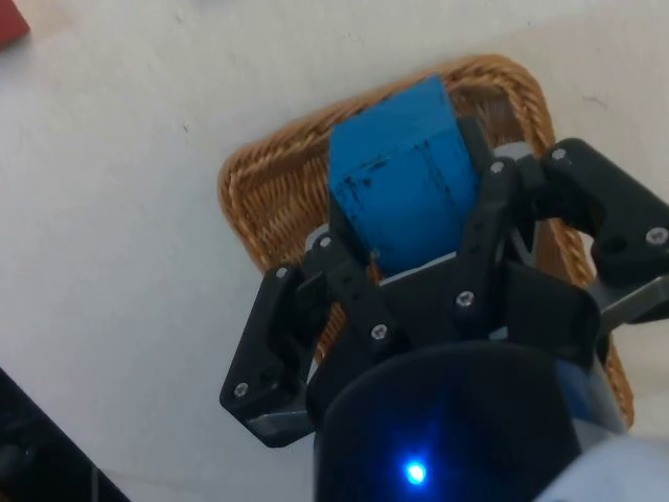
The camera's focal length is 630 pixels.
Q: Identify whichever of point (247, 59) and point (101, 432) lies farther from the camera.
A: Point (101, 432) is more distant.
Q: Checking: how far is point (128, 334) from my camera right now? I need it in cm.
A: The depth is 53.5 centimetres.
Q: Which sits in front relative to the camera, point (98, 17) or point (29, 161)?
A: Point (98, 17), I think.
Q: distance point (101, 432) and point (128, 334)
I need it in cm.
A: Best guess: 13.4 centimetres.
